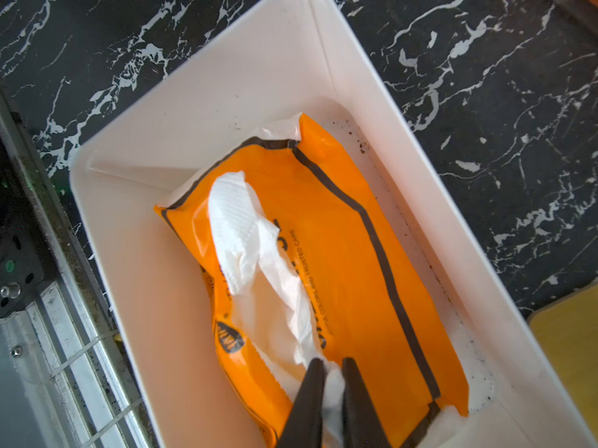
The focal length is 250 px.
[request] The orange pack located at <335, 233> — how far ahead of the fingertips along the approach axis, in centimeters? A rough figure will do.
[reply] 3
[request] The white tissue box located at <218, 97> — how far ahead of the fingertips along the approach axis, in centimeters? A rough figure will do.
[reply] 8
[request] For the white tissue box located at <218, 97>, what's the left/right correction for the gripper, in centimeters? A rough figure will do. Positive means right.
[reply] -6
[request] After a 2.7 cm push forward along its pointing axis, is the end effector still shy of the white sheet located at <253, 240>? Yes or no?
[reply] No.
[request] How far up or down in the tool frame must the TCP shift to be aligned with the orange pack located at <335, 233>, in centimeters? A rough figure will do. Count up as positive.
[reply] 4
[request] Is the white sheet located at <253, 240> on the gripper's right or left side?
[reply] left
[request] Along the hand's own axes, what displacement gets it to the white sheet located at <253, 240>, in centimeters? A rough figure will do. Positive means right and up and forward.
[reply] (-3, 4, 1)
